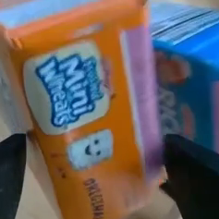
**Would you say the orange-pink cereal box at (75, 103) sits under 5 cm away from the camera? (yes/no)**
no

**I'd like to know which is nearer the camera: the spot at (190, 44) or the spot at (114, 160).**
the spot at (114, 160)

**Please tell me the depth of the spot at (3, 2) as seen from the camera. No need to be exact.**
approximately 15 cm

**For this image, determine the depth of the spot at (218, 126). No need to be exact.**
approximately 12 cm

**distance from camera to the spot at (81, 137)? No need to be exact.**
approximately 9 cm

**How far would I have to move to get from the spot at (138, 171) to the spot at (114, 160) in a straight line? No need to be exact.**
approximately 1 cm

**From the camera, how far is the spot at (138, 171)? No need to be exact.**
approximately 10 cm

